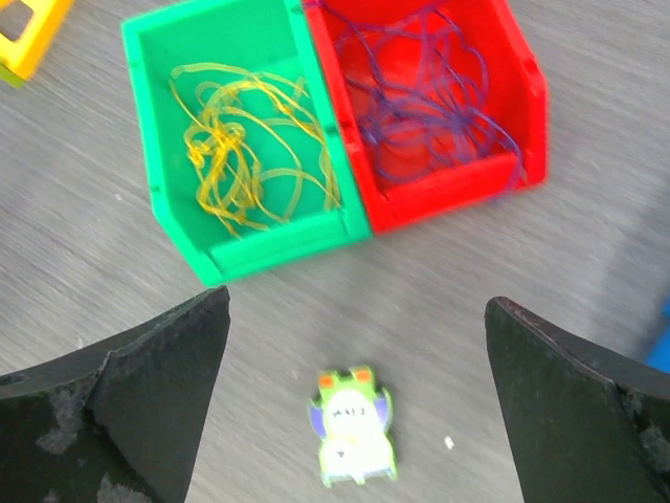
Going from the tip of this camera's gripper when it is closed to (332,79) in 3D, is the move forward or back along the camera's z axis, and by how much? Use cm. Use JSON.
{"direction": "forward", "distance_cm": 12.6}

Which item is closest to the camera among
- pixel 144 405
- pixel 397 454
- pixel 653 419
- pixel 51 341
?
pixel 653 419

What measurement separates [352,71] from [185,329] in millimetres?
293

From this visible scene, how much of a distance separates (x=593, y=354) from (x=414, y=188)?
0.670 feet

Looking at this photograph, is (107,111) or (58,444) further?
(107,111)

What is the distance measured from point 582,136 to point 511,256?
104mm

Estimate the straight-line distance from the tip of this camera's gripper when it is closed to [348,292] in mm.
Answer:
178

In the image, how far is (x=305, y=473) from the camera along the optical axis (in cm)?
30.8

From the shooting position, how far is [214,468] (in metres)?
0.320

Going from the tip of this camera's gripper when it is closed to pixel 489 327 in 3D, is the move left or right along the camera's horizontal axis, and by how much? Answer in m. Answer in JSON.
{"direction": "right", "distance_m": 0.043}

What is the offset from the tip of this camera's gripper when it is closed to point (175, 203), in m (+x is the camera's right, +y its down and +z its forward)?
(-0.105, -0.047, 0.137)

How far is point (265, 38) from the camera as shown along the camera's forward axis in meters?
0.341

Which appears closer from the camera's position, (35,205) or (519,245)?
(519,245)

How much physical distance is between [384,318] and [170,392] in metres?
0.223

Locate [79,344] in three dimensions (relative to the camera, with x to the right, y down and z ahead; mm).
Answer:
(-195, 71, 357)

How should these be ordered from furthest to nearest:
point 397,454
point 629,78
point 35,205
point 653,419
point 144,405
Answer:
point 35,205, point 629,78, point 397,454, point 144,405, point 653,419

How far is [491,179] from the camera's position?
28.5 cm

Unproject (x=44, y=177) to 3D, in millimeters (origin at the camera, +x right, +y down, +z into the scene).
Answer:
(-243, -62, 394)

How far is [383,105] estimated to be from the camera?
34.6cm

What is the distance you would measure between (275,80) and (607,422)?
350 millimetres

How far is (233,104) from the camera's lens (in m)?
0.365

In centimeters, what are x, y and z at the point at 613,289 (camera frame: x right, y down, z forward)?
(19.0, 2.6, 29.4)

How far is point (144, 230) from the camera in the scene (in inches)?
14.43

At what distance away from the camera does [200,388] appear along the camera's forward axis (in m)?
0.128

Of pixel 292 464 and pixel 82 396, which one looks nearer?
pixel 82 396

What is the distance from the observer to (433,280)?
0.318 metres

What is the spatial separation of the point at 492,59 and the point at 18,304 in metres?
0.401
